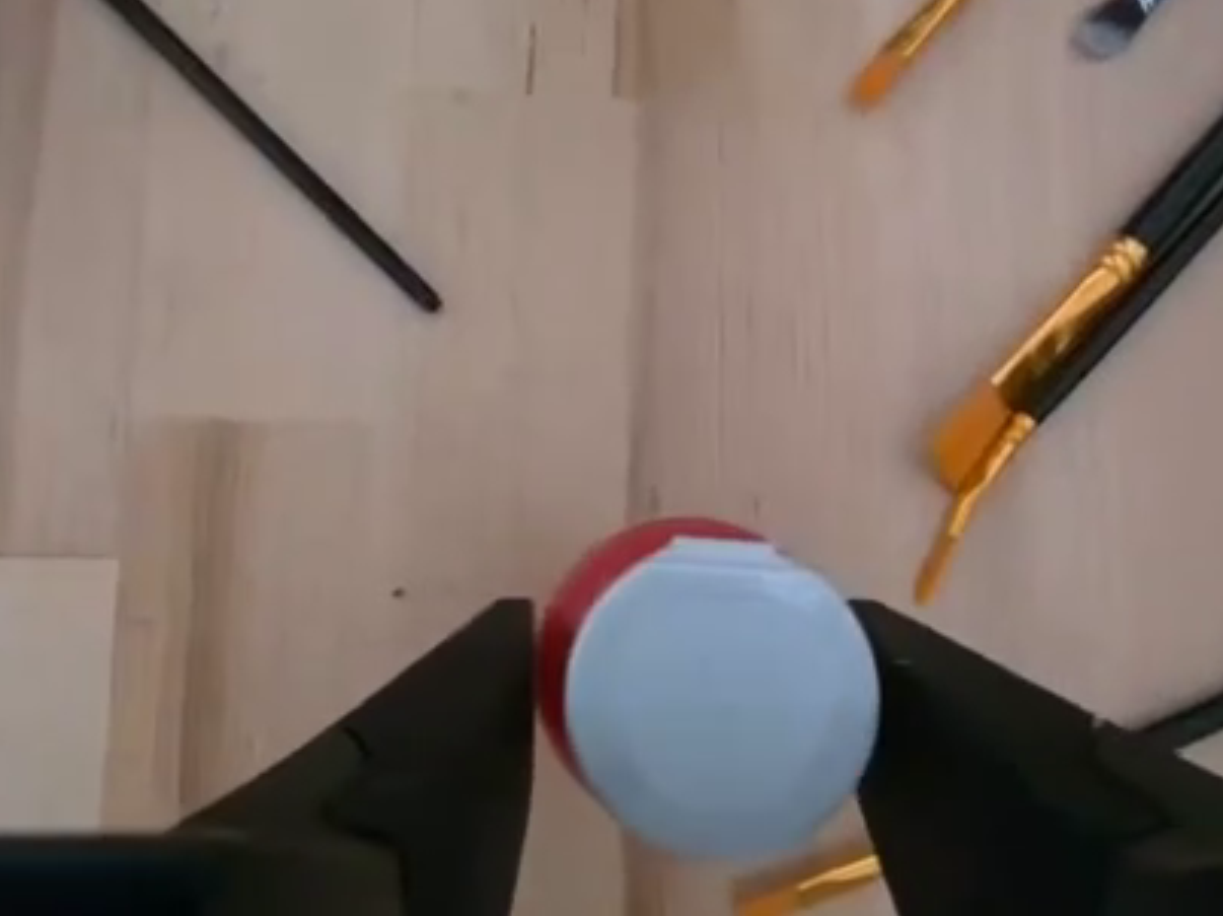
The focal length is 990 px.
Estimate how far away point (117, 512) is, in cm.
17.8
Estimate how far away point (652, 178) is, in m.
0.189
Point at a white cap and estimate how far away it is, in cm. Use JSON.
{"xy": [716, 722], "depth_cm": 8.2}
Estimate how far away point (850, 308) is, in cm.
18.8
